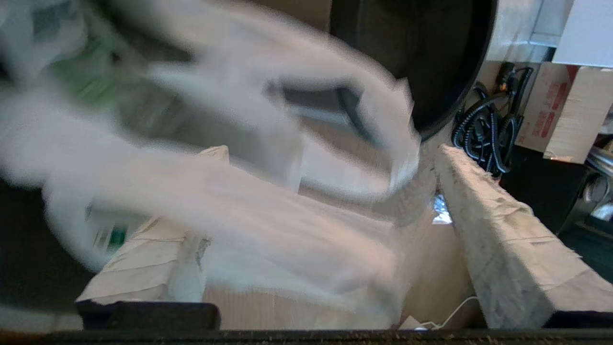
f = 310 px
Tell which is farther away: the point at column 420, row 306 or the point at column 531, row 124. The more distant is the point at column 420, row 306.
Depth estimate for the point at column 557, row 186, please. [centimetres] Somewhere near 104.9 cm.
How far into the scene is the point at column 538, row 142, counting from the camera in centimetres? Roughly 106.6 cm from the viewpoint.
